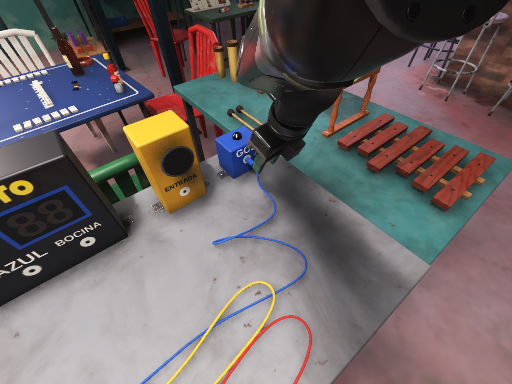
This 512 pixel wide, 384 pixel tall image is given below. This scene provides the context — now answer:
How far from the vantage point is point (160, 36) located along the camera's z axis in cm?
162.5

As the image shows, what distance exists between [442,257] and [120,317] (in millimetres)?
1552

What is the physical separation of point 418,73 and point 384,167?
3046 mm

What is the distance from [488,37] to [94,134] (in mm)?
3774

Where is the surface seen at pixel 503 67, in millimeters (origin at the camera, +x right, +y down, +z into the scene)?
(2351, -1183, 2319)

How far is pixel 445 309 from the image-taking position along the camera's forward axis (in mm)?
1151

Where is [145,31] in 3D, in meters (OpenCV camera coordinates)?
(-2.064, -2.998, 4.559)

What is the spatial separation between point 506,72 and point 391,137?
2676mm

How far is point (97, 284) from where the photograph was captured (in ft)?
1.460

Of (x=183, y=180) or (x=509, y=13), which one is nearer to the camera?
(x=183, y=180)

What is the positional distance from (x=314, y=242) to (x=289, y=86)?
1.151ft

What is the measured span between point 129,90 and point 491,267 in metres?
2.047

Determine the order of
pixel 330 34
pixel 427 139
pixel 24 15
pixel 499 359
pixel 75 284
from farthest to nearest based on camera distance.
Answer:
1. pixel 24 15
2. pixel 499 359
3. pixel 427 139
4. pixel 75 284
5. pixel 330 34

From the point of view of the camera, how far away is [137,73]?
3.210 m

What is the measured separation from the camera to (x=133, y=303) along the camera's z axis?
1.378 ft

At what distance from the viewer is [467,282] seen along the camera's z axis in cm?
123.2

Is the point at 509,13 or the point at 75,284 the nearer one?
the point at 75,284

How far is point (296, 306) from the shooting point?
408 mm

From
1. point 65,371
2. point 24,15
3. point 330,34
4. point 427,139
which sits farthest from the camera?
point 24,15

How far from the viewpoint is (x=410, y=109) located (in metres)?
2.371

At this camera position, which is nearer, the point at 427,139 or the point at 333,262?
the point at 333,262

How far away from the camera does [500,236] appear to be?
140.2 cm

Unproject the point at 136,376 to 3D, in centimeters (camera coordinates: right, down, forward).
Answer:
(-17.2, 26.5, 35.1)
